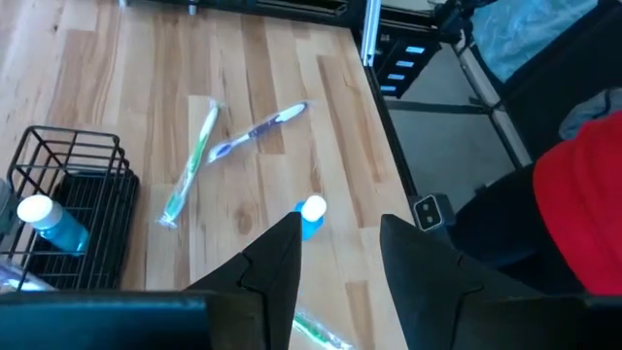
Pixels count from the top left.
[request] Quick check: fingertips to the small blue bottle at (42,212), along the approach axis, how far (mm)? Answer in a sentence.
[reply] Ignoring sideways offset, the small blue bottle at (42,212) is ahead of the fingertips along the gripper's axis by 123 millimeters.
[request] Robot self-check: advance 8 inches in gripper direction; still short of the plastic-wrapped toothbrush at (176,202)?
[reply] Yep.
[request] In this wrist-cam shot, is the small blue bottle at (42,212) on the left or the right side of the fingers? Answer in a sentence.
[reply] To bring the tool in line with the small blue bottle at (42,212), nudge it left.
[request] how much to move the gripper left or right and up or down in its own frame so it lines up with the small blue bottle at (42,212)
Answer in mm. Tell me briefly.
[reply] Go 223 millimeters left and 53 millimeters down.
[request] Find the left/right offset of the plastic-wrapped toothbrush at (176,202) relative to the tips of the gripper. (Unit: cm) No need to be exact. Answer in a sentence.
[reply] To line the gripper up with the plastic-wrapped toothbrush at (176,202), it needs to move 17 centimeters left.
